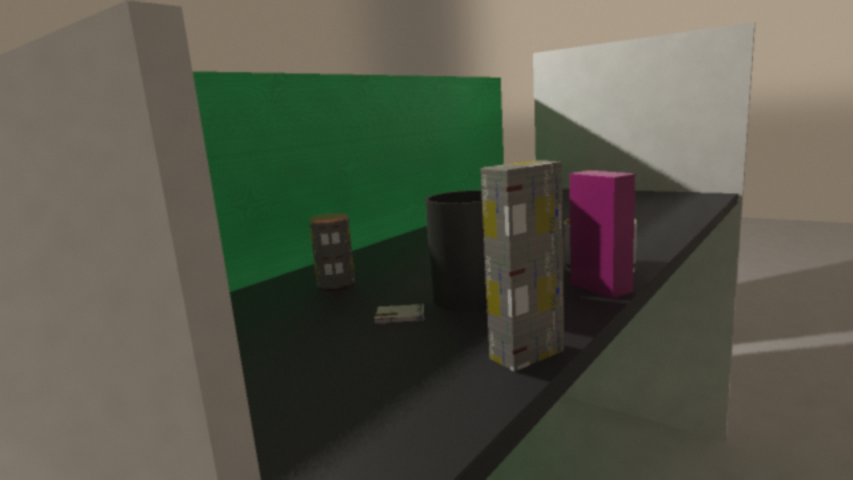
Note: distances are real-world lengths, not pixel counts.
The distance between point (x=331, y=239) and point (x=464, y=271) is 25.0 cm.
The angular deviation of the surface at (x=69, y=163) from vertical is 0 degrees.
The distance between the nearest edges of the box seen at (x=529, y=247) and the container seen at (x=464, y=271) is 11.8 cm.
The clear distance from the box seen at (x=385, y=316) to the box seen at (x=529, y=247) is 14.8 cm.
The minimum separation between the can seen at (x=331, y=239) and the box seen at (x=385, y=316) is 13.6 cm.
